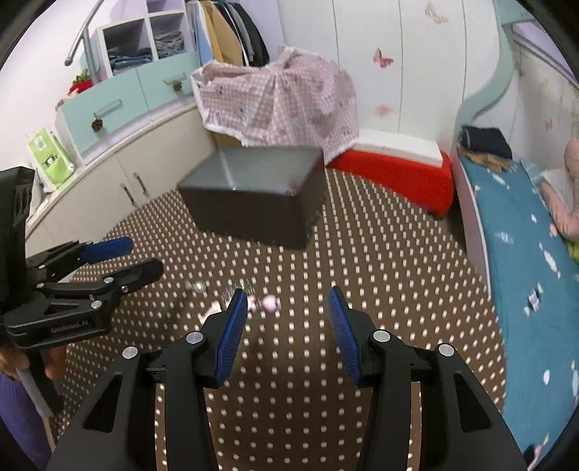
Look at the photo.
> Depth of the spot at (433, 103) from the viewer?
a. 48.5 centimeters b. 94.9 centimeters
b.
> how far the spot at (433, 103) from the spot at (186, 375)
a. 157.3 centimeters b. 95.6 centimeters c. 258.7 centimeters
a.
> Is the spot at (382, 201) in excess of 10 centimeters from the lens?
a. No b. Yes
b.
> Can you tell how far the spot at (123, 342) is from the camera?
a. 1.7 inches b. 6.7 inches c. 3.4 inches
b.
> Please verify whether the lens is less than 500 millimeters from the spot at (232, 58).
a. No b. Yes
a.
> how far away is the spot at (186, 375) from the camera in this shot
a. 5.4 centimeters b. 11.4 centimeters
a.
